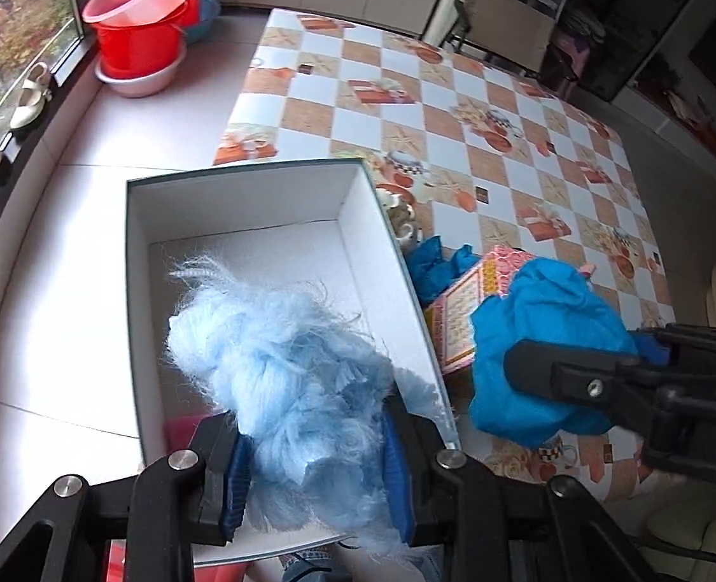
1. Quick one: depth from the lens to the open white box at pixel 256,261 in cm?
36.4
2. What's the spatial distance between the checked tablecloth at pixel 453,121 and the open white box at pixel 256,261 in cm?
37.9
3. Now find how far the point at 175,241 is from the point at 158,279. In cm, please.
4.3
